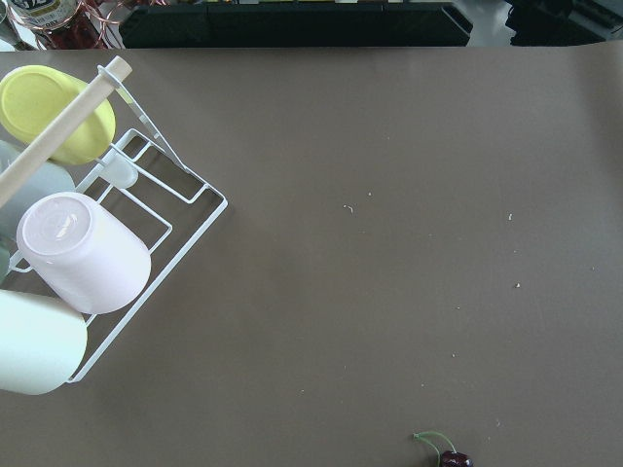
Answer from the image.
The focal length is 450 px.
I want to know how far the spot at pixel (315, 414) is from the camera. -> ~42.1 cm
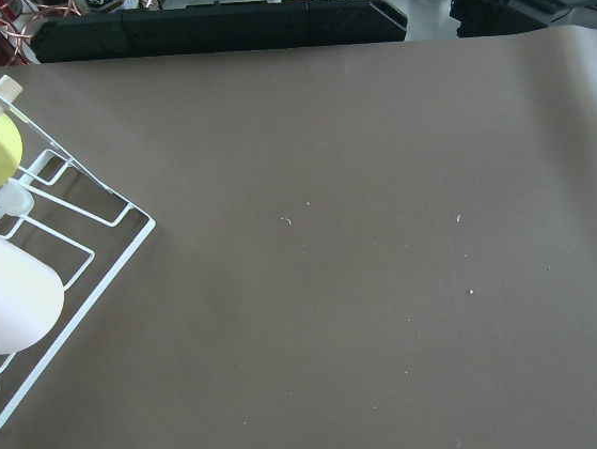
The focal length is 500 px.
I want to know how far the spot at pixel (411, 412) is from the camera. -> ~42.9 cm
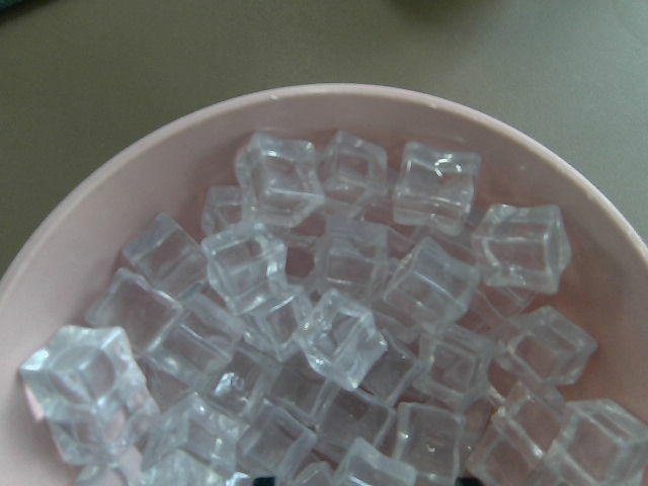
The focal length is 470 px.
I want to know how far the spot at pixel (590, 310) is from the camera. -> ~15.7 cm
